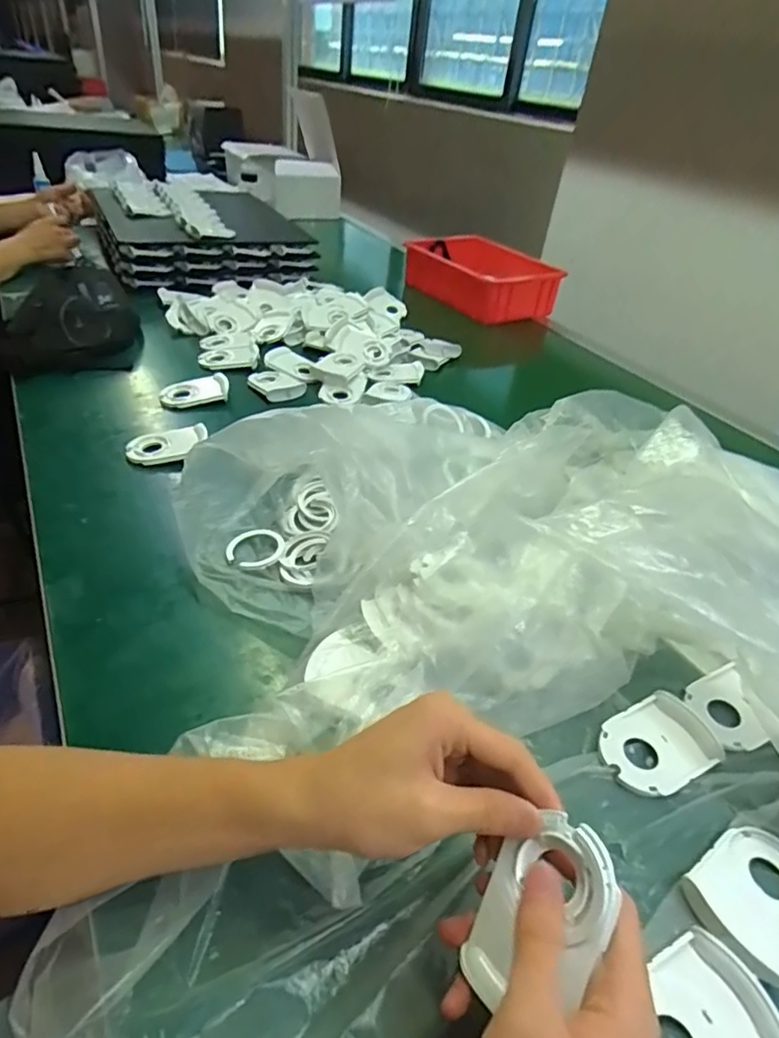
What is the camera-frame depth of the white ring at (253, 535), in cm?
50.9
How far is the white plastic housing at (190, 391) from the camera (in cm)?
73.7
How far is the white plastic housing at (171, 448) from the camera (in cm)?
62.6
